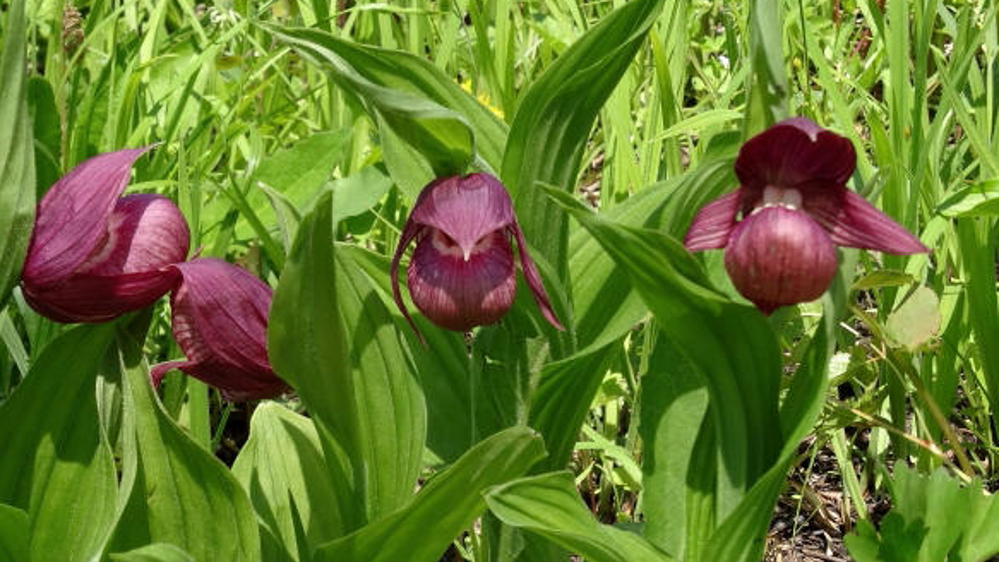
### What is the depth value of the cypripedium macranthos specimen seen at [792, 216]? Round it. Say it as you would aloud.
Eighty centimetres

